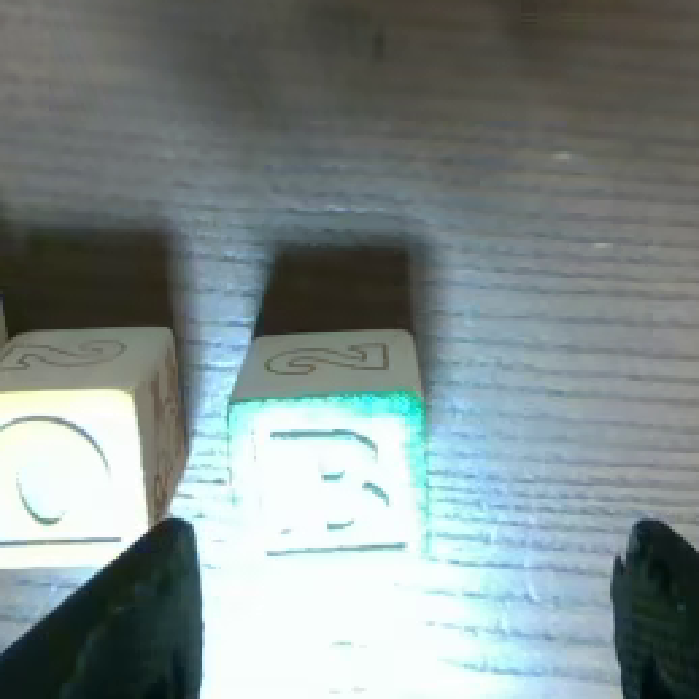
If a sideways scanning beam hits the blue-edged cube at pixel [325, 414] after the yellow-faced cube at pixel [60, 422], is it travelling toward the right or left?
Answer:
right
If this photo were rotated 360 degrees, which side would the yellow-faced cube at pixel [60, 422] be on, left or right?
Answer:
left
